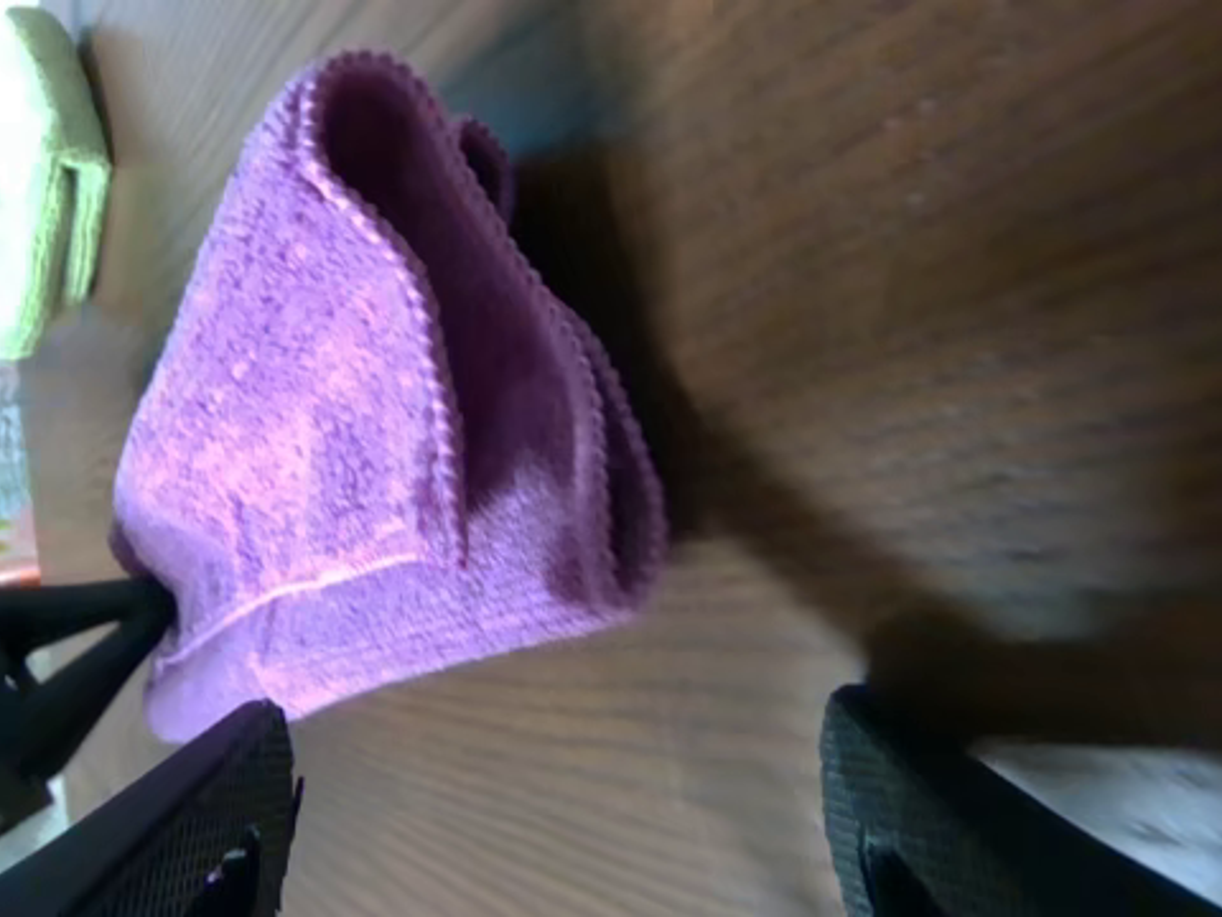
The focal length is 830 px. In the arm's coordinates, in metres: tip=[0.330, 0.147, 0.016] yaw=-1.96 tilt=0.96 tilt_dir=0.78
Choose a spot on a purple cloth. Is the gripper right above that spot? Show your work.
Purple cloth: at (342, 378)
Spot straight below the gripper: (717, 696)
Error right in the image ≈ -0.061 m
Error up in the image ≈ 0.043 m
Image right, in the arm's axes = (cos(yaw), sin(yaw)) = (cos(-1.96), sin(-1.96)) = (-0.379, -0.925)
Image up, in the arm's axes = (-sin(yaw), cos(yaw)) = (0.925, -0.379)
Move = error right × image right + error up × image up = -0.061 × (-0.379, -0.925) + 0.043 × (0.925, -0.379) = (0.063, 0.040) m
Target = tip + move = (0.330, 0.147) + (0.063, 0.040) = (0.393, 0.187) m
Distance to move = √(0.063² + 0.040²) = 0.075 m
Lined up (within 0.02 m)? 0.075 ≥ 0.02, so no
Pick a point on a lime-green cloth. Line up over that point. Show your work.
Lime-green cloth: at (44, 187)
Spot straight below the gripper: (717, 696)
Error right in the image ≈ -0.393 m
Error up in the image ≈ 0.131 m
Image right, in the arm's axes = (cos(yaw), sin(yaw)) = (cos(-1.96), sin(-1.96)) = (-0.379, -0.925)
Image up, in the arm's axes = (-sin(yaw), cos(yaw)) = (0.925, -0.379)
Move = error right × image right + error up × image up = -0.393 × (-0.379, -0.925) + 0.131 × (0.925, -0.379) = (0.270, 0.314) m
Target = tip + move = (0.330, 0.147) + (0.270, 0.314) = (0.600, 0.461) m
Distance to move = √(0.270² + 0.314²) = 0.414 m
Lined up already (within 0.02 m)? 0.414 ≥ 0.02, so no
